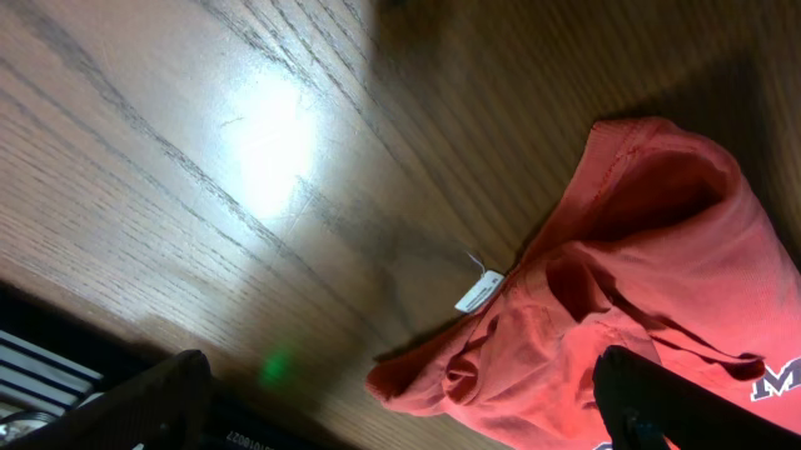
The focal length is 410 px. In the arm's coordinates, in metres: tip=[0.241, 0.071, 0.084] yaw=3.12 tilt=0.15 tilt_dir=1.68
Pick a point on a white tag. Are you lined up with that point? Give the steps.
White tag: pixel (491, 280)
Where the gripper would land: (398, 176)
Error right in the image ≈ 0.048 m
Error up in the image ≈ -0.061 m
Image right, in the arm's axes = (cos(yaw), sin(yaw)) = (cos(3.12), sin(3.12)) = (-1.000, 0.022)
Image up, in the arm's axes = (-sin(yaw), cos(yaw)) = (-0.022, -1.000)
Move = error right × image right + error up × image up = 0.048 × (-1.000, 0.022) + (-0.061) × (-0.022, -1.000) = (-0.047, 0.062) m
Goal = tip + move = (0.241, 0.071) + (-0.047, 0.062) = (0.194, 0.133) m
Distance to move = √((-0.047)² + 0.062²) = 0.078 m
Lined up (within 0.02 m)? 0.078 ≥ 0.02, so no
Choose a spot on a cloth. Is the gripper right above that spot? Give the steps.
Cloth: pixel (655, 273)
Where the gripper would land: (398, 176)
Error right in the image ≈ 0.110 m
Error up in the image ≈ -0.033 m
Image right, in the arm's axes = (cos(yaw), sin(yaw)) = (cos(3.12), sin(3.12)) = (-1.000, 0.022)
Image up, in the arm's axes = (-sin(yaw), cos(yaw)) = (-0.022, -1.000)
Move = error right × image right + error up × image up = 0.110 × (-1.000, 0.022) + (-0.033) × (-0.022, -1.000) = (-0.109, 0.035) m
Goal = tip + move = (0.241, 0.071) + (-0.109, 0.035) = (0.132, 0.106) m
Distance to move = √((-0.109)² + 0.035²) = 0.114 m
Lined up (within 0.02 m)? 0.114 ≥ 0.02, so no
